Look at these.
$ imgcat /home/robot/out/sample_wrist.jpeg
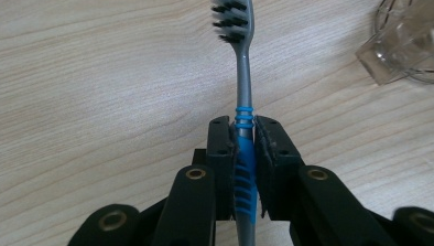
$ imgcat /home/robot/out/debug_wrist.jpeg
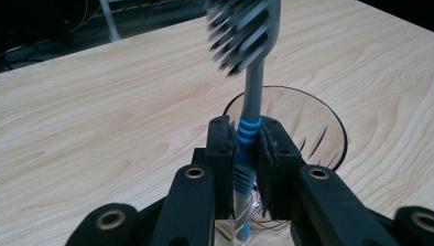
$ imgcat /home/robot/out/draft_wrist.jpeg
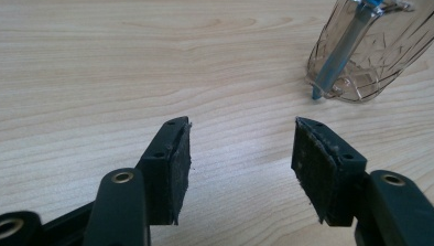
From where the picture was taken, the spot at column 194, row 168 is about 5.9 inches away.
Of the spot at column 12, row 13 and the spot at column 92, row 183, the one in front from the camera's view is the spot at column 92, row 183.
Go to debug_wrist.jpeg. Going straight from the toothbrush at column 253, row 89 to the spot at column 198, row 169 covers 1.3 inches.
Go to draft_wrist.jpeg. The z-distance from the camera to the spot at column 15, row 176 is 5.2 inches.
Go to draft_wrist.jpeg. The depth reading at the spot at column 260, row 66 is 8.7 inches.
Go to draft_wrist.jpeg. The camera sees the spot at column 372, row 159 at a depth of 7.0 inches.
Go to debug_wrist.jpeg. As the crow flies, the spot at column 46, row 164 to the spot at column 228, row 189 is 9.5 inches.
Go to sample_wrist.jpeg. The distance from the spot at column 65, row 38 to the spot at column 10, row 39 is 1.4 inches.
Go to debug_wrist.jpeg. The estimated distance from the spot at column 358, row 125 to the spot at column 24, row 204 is 14.0 inches.
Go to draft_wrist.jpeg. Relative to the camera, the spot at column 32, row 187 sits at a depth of 5.1 inches.
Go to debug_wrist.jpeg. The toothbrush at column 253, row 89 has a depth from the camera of 3.3 inches.
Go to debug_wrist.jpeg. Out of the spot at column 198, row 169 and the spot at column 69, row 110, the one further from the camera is the spot at column 69, row 110.
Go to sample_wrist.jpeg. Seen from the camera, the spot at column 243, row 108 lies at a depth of 3.8 inches.
